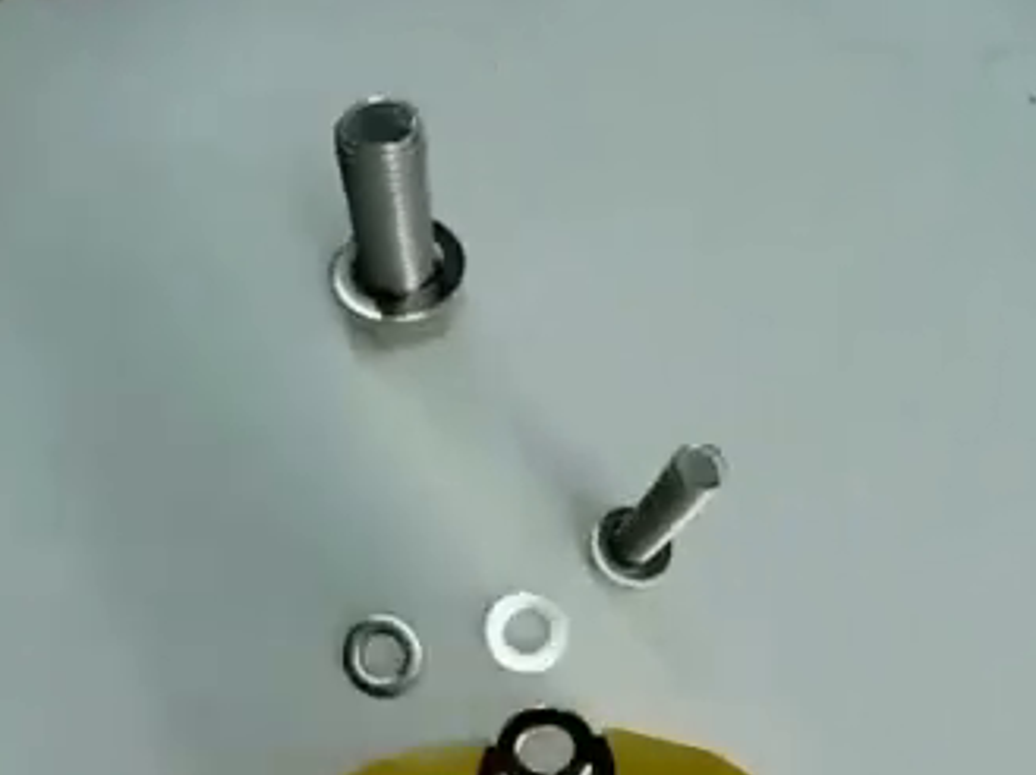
How much is the width of the small steel washer at column 382, row 682?
1. 0.036 metres
2. 0.020 metres
Answer: 2.
How far away does the small steel washer at column 382, row 682 sit from the point where this was shot?
1. 0.263 metres
2. 0.149 metres
Answer: 2.
